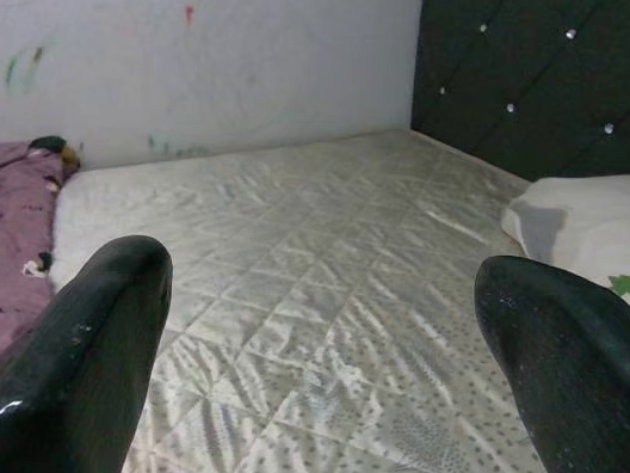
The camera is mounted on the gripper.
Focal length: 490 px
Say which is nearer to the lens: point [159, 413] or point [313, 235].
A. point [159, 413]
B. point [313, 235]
A.
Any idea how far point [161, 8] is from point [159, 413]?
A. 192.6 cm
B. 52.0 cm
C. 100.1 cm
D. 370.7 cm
C.
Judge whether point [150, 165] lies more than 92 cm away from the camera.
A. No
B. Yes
B.
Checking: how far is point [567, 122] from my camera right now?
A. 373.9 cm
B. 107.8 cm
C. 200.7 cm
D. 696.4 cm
B.
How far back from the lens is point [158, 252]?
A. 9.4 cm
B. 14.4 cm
A.
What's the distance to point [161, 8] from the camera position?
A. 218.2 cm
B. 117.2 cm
B.
